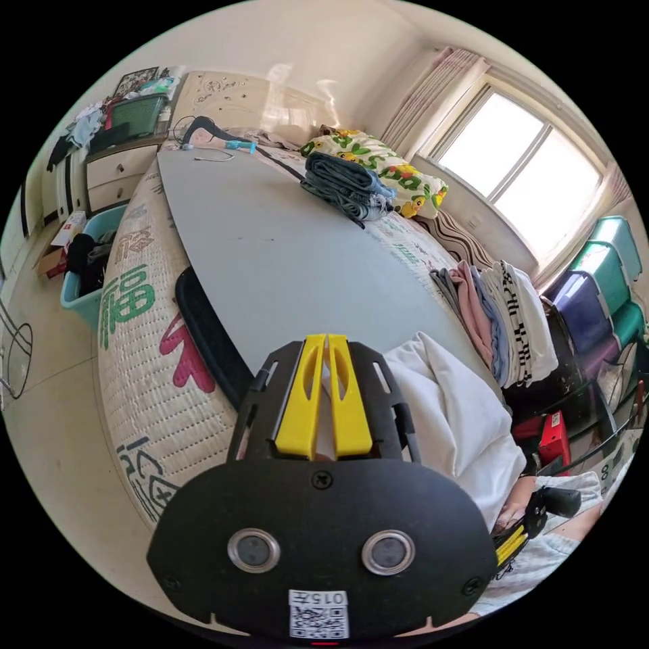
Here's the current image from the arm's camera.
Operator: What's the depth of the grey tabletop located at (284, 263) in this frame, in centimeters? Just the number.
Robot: 29.3
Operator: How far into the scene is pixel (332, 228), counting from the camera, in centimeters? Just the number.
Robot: 46.2
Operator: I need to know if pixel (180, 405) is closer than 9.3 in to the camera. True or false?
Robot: True
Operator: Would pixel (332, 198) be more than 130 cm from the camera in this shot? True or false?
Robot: False
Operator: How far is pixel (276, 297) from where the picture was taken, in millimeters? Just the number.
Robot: 246
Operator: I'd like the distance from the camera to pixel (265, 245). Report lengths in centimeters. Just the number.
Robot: 30.0
